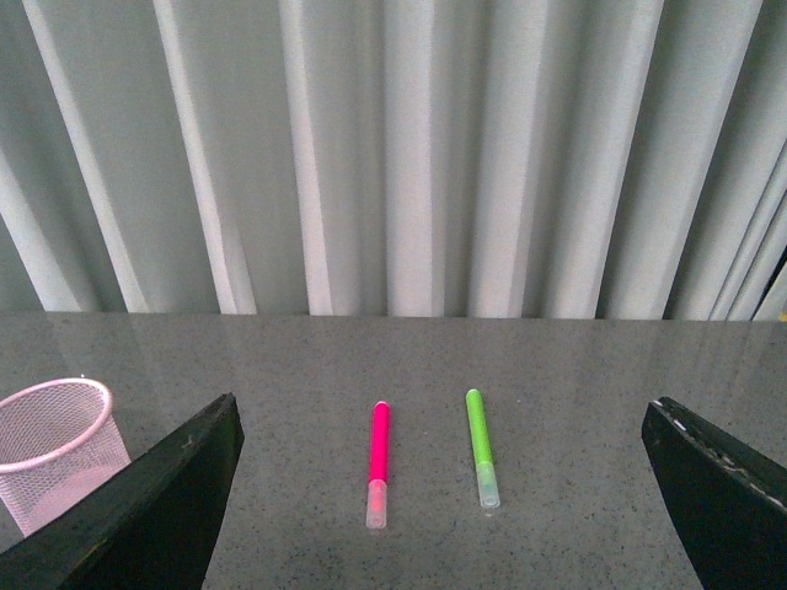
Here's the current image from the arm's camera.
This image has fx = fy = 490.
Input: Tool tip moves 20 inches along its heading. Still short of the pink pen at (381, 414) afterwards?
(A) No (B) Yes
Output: A
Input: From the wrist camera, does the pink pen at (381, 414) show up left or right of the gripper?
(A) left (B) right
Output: A
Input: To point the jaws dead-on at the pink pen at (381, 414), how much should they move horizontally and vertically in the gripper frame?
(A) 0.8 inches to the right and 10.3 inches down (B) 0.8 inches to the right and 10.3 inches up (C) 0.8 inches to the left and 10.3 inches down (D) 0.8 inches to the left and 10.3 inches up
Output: C
